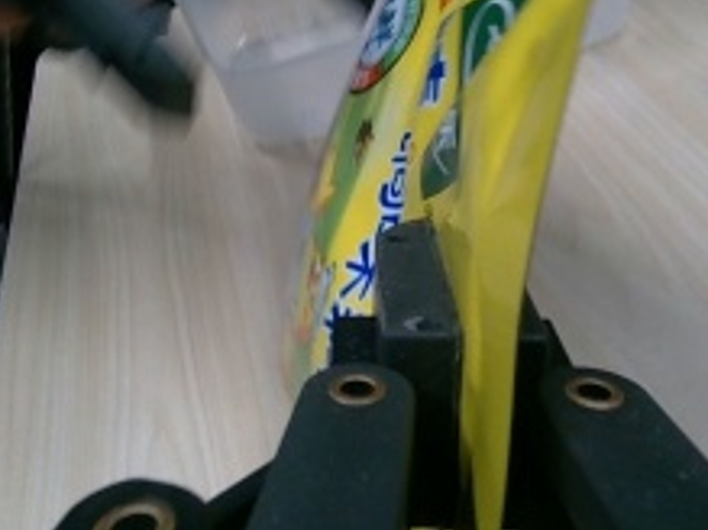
Question: how far away is pixel (x=525, y=415) from the camera in this shot
Answer: 74 mm

Question: Measure the straight-line distance from pixel (x=50, y=111) to pixel (x=580, y=130).
Answer: 322 mm

Question: Quick one: depth of pixel (x=664, y=402)?
Answer: 222 mm

Question: Where along the depth axis is pixel (x=580, y=130), counting from the camera?
Answer: 326 mm

Question: How far is pixel (x=599, y=363) located from pixel (x=176, y=166)?
Answer: 236 mm

